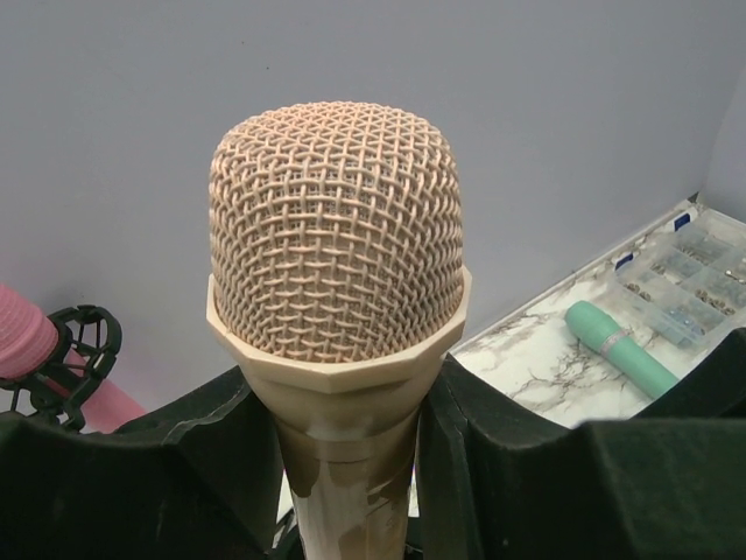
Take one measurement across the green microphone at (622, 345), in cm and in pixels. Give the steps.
Actual size ~ 3.6 cm
Edges: (608, 360), (630, 337)
Apparent size = sqrt((630 - 608)**2 + (360 - 337)**2) = 32 px
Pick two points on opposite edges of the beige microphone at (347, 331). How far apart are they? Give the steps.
Actual size ~ 4.2 cm
Edges: (215, 331), (461, 331)
Apparent size = 461 - 215 = 246 px
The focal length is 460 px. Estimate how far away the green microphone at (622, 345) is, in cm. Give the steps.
Depth = focal length * actual size / apparent size = 460 * 3.6 / 32 = 51.8 cm
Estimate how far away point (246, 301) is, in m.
0.07
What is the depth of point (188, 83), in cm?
29.7
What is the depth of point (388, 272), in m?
0.07
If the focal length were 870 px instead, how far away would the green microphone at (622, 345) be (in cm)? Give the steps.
Depth = focal length * actual size / apparent size = 870 * 3.6 / 32 = 97.9 cm
